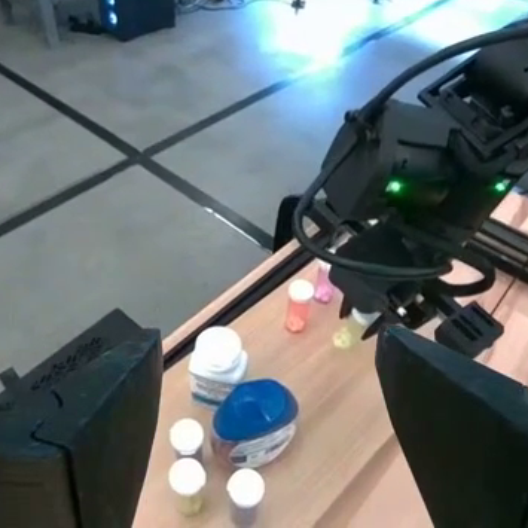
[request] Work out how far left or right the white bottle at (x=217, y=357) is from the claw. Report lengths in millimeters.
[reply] Best guess: 17mm to the left.
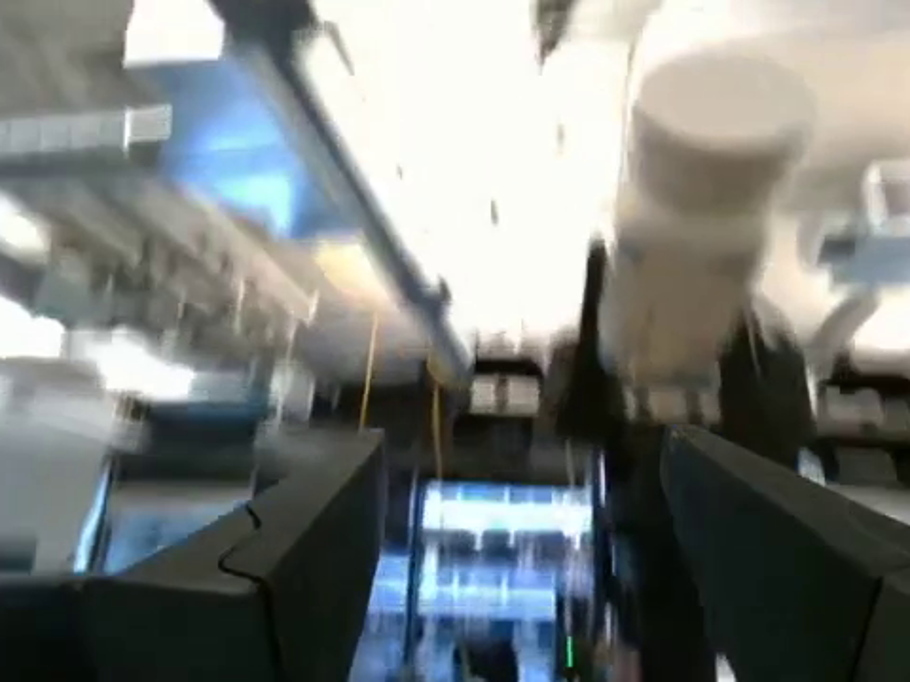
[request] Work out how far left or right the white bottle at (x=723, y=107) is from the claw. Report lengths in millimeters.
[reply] Best guess: 47mm to the right.
